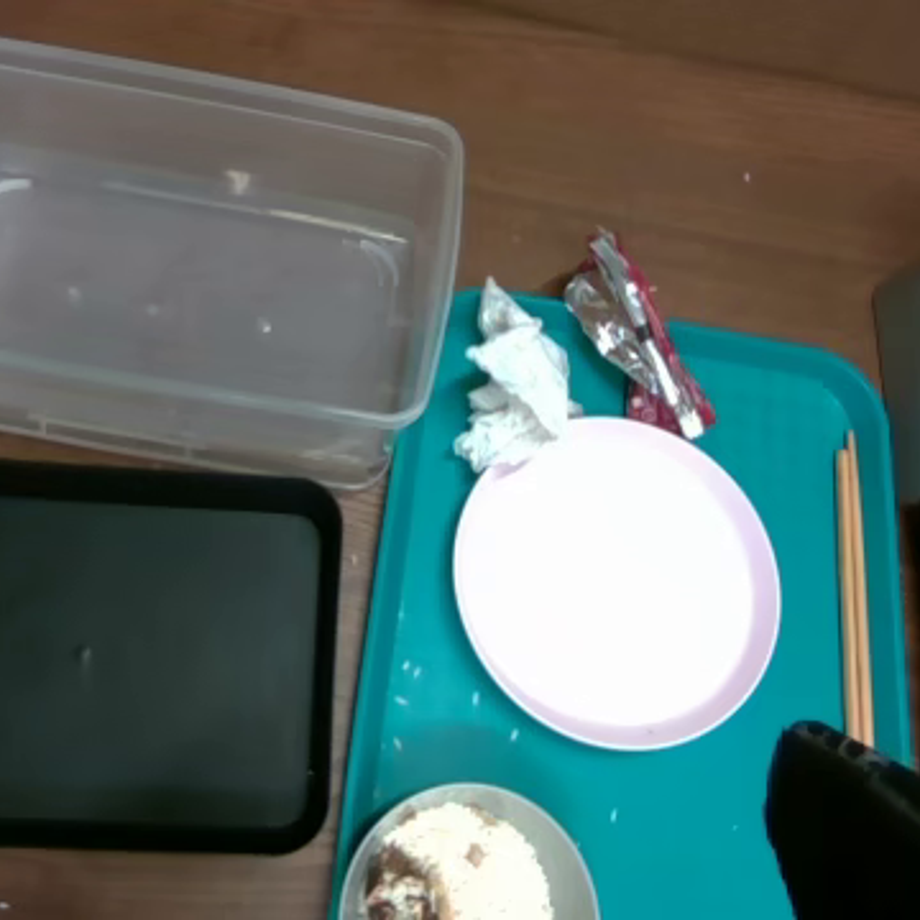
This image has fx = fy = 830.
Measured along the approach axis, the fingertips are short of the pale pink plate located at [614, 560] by 0.336 m.
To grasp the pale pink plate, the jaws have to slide right.
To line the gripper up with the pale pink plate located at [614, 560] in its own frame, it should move 0.138 m to the right and 0.191 m down.
